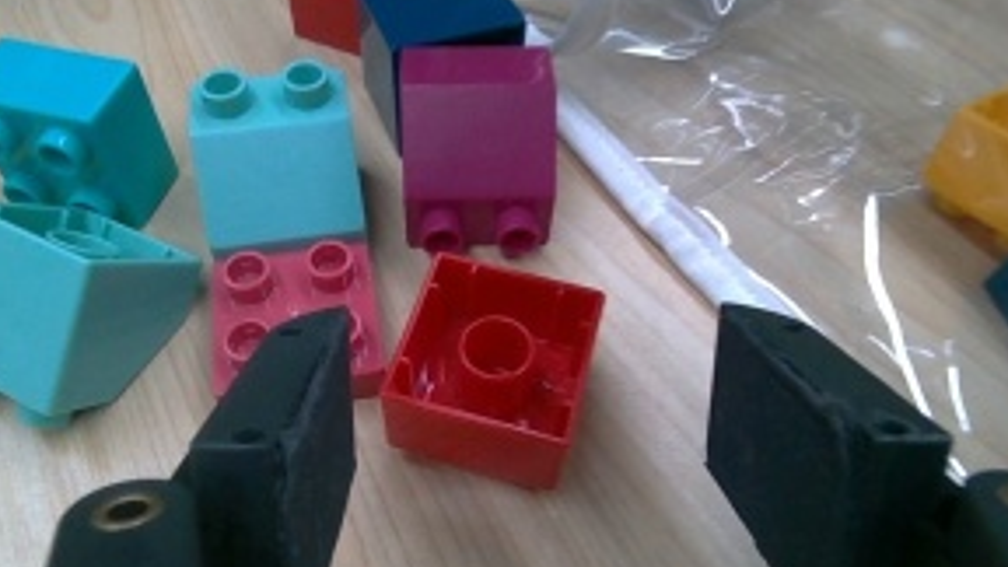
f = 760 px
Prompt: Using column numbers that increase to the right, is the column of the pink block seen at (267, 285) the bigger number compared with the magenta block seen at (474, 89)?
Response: No

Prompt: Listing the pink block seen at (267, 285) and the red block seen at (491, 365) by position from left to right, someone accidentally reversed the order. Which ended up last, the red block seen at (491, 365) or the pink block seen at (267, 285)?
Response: The pink block

